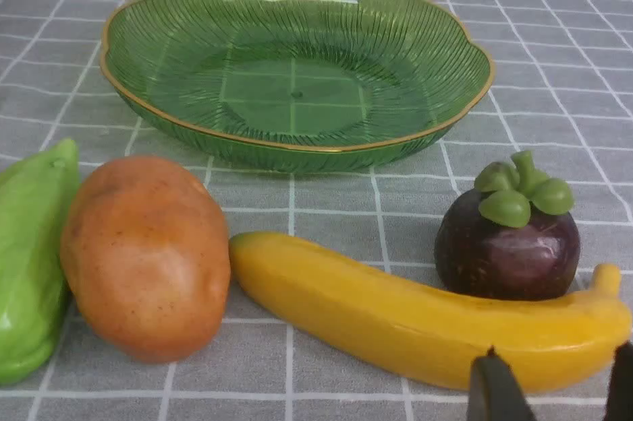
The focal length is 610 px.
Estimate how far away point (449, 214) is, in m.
0.285
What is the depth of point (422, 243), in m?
0.326
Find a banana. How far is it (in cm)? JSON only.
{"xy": [418, 329], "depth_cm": 23.4}
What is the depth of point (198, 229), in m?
0.236
